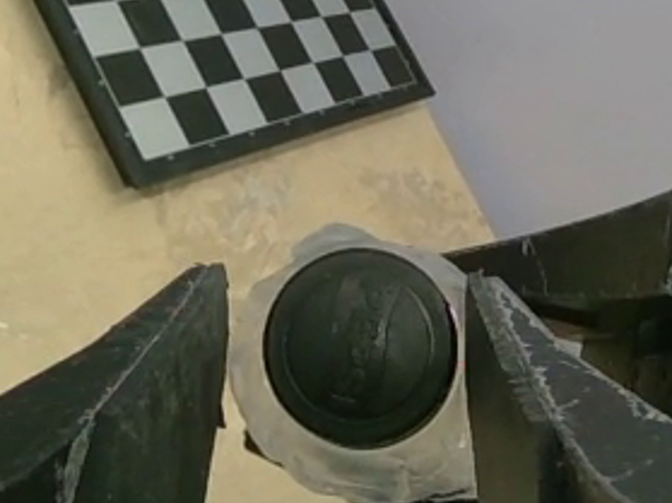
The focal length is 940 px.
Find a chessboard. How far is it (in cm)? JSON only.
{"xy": [222, 27], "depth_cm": 65.4}
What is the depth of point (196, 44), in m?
0.63
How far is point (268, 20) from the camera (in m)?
0.69
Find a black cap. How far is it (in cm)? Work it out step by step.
Position in the image: (362, 333)
Opposite edges: (361, 249), (361, 446)
Span in the image = 446 - 249 = 197 px
Physical span ≈ 2.9 cm
Distance = focal length × physical span / span in the image = 940 × 2.9 / 197 = 13.8 cm
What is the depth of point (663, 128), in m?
0.71
